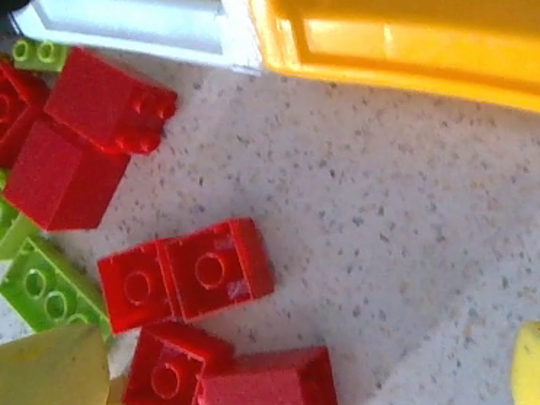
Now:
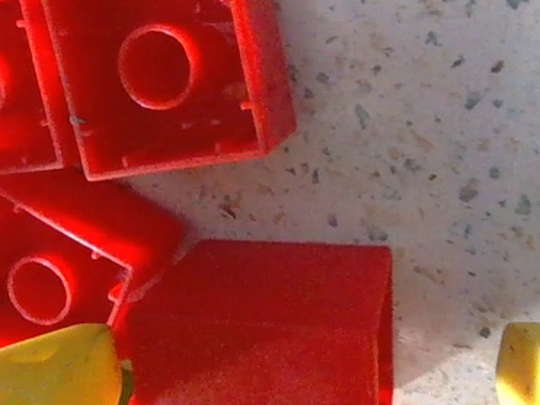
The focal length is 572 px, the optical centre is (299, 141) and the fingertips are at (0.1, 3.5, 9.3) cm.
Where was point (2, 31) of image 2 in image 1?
[149, 263]
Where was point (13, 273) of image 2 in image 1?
[154, 373]
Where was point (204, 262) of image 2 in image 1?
[241, 361]
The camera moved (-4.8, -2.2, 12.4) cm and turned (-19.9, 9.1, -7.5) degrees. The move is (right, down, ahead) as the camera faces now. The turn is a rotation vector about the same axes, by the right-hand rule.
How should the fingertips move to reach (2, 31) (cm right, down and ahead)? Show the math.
Same point in image 1: (149, 263)
Lens distortion: small
Corrected for the turn = (149, 263) rotated by (19.9, -9.1, 7.5) degrees = (45, 35)
Parallax in x = 45 - 2 = 43 px
Pixels from centre = 45 - 299 = -254 px
Depth = (focal length * move right - pixels from centre * move ahead) / parallax = (572 * (-4.8) - (-254) * 12.4) / 43 = (-2745.6 - (-3149.6)) / 43 = 404 / 43 = 9.4 cm
Right of the camera = (x - centre x) * depth / focal length = (2 - 299) * 9.4 / 572 = -4.9 cm
Down from the camera = (y - centre y) * depth / focal length = (31 - 141) * 9.4 / 572 = -1.8 cm
Offset = (right, down, depth) - fingertips = (-4.9, -1.8, 9.4) - (0.1, 3.5, 9.3) = (-5.0, -5.3, 0.1) cm
Between the fingers? no
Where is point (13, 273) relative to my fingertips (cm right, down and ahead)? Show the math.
Same point in image 1: (154, 373)
Lens distortion: small
Corrected for the turn = (154, 373) rotated by (19.9, -9.1, 7.5) degrees = (50, 143)
Parallax in y = 143 - 273 = -130 px
Pixels from centre = 143 - 141 = 2 px
Depth = (focal length * move down - pixels from centre * move ahead) / parallax = (572 * (-2.2) - 2 * 12.4) / (-130) = (-1258.4 - 24.8) / (-130) = -1283.2 / (-130) = 9.9 cm
Right of the camera = (x - centre x) * depth / focal length = (13 - 299) * 9.9 / 572 = -5.0 cm
Down from the camera = (y - centre y) * depth / focal length = (273 - 141) * 9.9 / 572 = 2.3 cm
Offset = (right, down, depth) - fingertips = (-5.0, 2.3, 9.9) - (0.1, 3.5, 9.3) = (-5.1, -1.2, 0.6) cm
Between the fingers? no
